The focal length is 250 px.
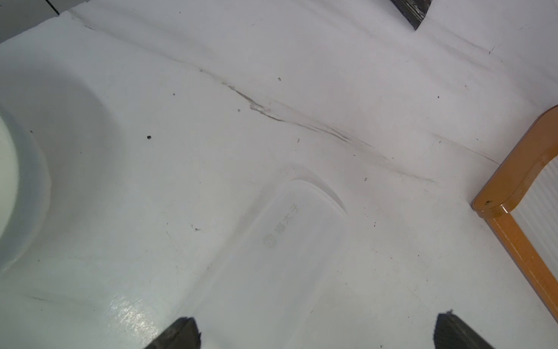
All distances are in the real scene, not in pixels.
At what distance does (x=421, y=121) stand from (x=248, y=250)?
211 mm

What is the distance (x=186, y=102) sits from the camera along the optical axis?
0.708 feet

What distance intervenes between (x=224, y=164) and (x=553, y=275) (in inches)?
13.94

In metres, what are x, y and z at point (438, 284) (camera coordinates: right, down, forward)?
(0.155, 0.101, 0.230)

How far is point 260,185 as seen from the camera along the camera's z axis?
21.5 cm

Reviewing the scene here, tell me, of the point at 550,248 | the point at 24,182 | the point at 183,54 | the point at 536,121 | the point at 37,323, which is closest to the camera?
the point at 24,182

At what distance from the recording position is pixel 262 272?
8.05 inches

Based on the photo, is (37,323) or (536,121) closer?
(37,323)

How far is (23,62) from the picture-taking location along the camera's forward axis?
201 millimetres

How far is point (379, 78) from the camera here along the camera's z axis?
0.831 ft

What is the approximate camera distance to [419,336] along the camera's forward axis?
0.718ft

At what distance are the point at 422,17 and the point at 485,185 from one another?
18.6 centimetres

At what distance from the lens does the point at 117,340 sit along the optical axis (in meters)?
0.183

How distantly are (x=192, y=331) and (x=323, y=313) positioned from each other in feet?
0.463

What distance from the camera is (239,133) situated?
21.9 centimetres

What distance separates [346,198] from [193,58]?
172mm

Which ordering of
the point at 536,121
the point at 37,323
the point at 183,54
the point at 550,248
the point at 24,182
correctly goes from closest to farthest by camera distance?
the point at 24,182 < the point at 37,323 < the point at 183,54 < the point at 550,248 < the point at 536,121

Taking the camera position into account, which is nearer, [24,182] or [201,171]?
[24,182]

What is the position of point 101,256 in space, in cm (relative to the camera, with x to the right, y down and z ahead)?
(-12.1, 5.4, 18.9)

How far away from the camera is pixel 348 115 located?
24.1cm

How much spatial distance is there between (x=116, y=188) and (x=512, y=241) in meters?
0.358

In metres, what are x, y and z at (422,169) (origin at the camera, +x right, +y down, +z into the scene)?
(0.148, -0.005, 0.247)

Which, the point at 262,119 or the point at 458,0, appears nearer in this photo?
the point at 262,119
